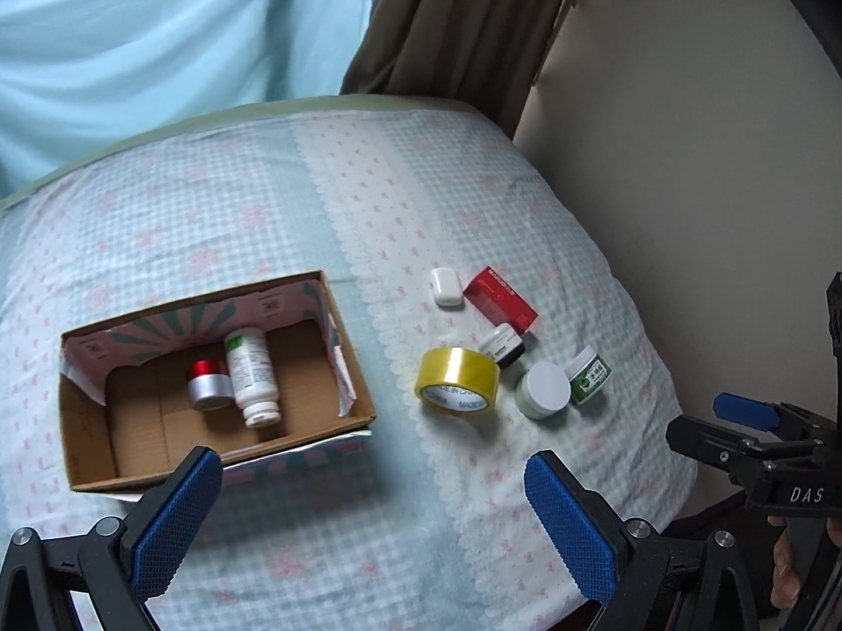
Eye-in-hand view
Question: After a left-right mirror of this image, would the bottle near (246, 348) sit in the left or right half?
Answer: Right

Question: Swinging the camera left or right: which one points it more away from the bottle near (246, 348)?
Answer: Right

